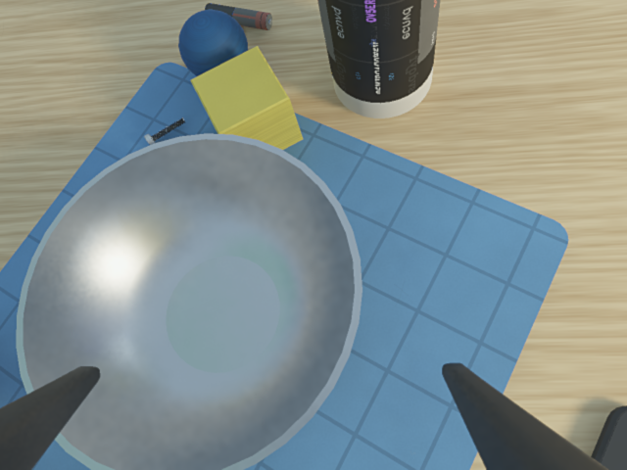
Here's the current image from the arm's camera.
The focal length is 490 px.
The battery located at (245, 16) is farther from the camera than the ball located at (211, 40) by 0.04 meters.
The distance between the camera and the bowl located at (193, 305) comes out to 0.25 meters.
From where the picture was taken, the bolt located at (164, 131) is about 0.29 meters away.
The cube located at (248, 101) lies at roughly 0.25 meters from the camera.
As the crow flies, the cube located at (248, 101) to the battery located at (245, 16) is 0.10 meters.
Looking through the camera, the spot at (459, 268) is about 0.24 meters away.
Depth-wise, of the spot at (585, 399) and the spot at (576, 81), the nearer is the spot at (585, 399).
The distance between the lens and the spot at (606, 111) is 0.26 meters.
